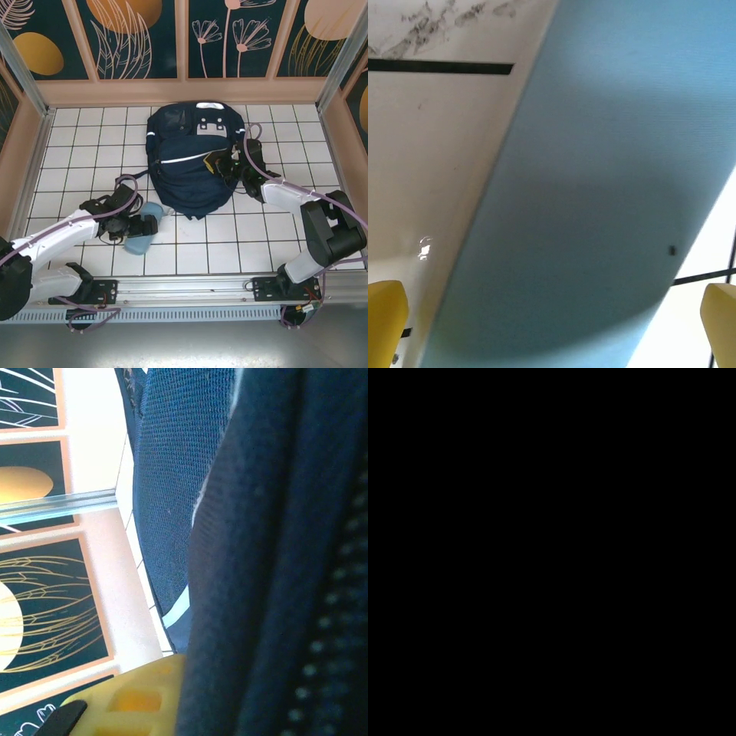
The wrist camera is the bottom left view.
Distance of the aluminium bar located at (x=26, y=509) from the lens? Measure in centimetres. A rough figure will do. 74 cm.
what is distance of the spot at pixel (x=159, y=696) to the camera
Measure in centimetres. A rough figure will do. 7 cm.
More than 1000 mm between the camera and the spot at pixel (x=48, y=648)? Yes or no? No.
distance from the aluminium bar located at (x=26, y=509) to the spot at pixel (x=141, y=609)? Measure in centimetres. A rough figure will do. 37 cm.
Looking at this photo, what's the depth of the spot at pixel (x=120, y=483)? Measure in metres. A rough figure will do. 0.68 m.
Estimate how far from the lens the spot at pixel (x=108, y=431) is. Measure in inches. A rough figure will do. 23 in.
